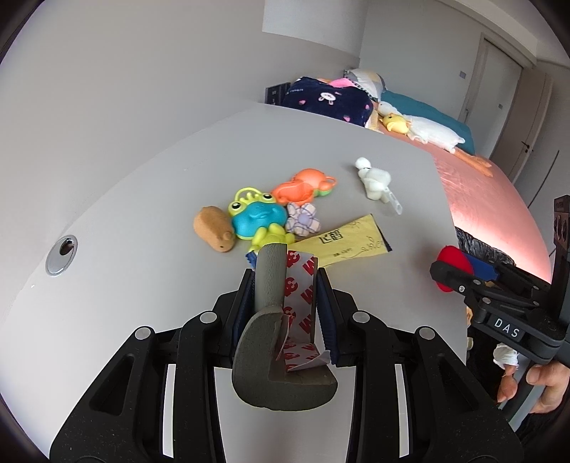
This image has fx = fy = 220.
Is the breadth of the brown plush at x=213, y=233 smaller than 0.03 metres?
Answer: No
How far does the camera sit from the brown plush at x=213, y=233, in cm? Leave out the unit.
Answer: 18.0
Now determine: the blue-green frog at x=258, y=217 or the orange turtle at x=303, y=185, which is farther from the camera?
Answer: orange turtle
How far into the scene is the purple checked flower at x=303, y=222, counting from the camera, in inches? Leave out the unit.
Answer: 8.8
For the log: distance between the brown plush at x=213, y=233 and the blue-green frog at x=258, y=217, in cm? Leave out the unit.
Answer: 4.3
